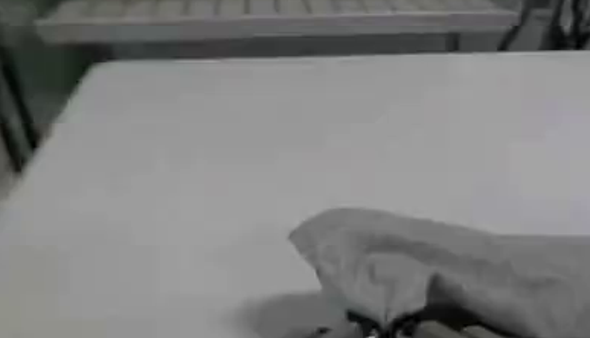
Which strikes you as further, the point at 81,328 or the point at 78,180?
the point at 78,180

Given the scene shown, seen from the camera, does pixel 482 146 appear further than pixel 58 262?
Yes

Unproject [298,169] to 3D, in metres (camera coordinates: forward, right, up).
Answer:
(0.411, 0.004, -0.001)

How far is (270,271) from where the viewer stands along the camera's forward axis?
12.36 inches

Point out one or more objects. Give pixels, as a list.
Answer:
- grey cloth (578, 277)

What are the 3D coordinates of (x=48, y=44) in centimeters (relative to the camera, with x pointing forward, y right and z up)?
(100.6, -45.7, 23.1)

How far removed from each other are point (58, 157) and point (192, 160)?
4.31 inches

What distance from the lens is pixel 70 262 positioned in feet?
1.075

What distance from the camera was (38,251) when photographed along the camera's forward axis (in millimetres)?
337

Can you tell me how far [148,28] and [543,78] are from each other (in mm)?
693

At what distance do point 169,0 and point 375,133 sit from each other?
2.434 feet

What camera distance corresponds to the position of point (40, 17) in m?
0.981

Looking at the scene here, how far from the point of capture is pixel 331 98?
522mm

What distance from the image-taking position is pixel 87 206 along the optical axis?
14.90 inches

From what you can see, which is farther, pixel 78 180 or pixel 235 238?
pixel 78 180

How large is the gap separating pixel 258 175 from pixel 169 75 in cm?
23.0

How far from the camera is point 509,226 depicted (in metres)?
0.340

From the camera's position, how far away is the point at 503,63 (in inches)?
23.51
